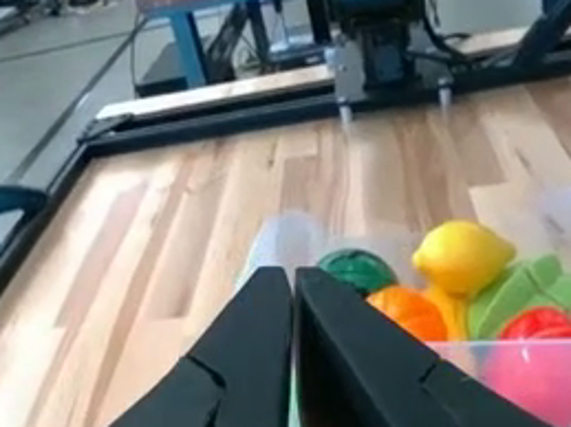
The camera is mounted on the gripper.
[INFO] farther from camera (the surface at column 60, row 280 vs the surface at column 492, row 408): The surface at column 60, row 280.
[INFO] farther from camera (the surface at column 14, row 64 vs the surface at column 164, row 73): The surface at column 14, row 64.
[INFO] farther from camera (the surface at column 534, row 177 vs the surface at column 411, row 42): The surface at column 411, row 42.
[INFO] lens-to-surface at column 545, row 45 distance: 75.7 centimetres.
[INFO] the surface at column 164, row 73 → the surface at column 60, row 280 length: 178.3 centimetres.
